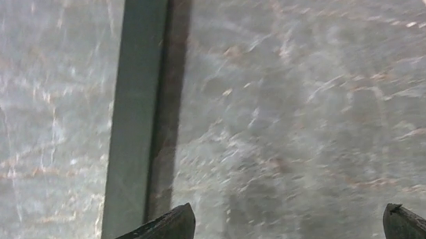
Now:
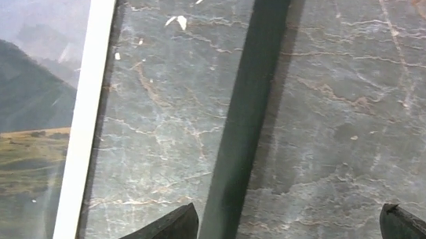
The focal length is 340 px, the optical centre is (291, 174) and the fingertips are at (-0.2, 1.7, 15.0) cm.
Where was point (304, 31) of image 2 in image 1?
out of view
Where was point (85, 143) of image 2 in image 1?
out of view
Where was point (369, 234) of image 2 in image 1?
[254, 199]
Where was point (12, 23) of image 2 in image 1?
out of view
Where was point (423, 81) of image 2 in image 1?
[299, 27]
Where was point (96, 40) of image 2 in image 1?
out of view
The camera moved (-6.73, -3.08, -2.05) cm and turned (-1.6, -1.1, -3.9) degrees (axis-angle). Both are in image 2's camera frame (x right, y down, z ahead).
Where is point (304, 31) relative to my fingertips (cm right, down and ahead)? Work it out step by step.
In image 1: out of view, so can't triangulate
Estimated depth ≈ 20.2 cm
Right of the camera = (x − centre x) × depth / focal length = (304 − 291) × 20.2 / 340 = 0.8 cm
Down from the camera = (y − centre y) × depth / focal length = (31 − 174) × 20.2 / 340 = -8.5 cm
Offset = (right, down, depth) − fingertips = (0.8, -8.5, 20.2) − (-0.2, 1.7, 15.0) = (1.0, -10.2, 5.2) cm
Is that point where the fingertips would close? no
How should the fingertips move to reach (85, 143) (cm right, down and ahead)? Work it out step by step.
In image 1: out of view, so can't triangulate
Estimated depth ≈ 19.4 cm
Right of the camera = (x − centre x) × depth / focal length = (85 − 291) × 19.4 / 340 = -11.8 cm
Down from the camera = (y − centre y) × depth / focal length = (143 − 174) × 19.4 / 340 = -1.8 cm
Offset = (right, down, depth) − fingertips = (-11.8, -1.8, 19.4) − (-0.2, 1.7, 15.0) = (-11.6, -3.5, 4.4) cm
Is that point where the fingertips would close? no
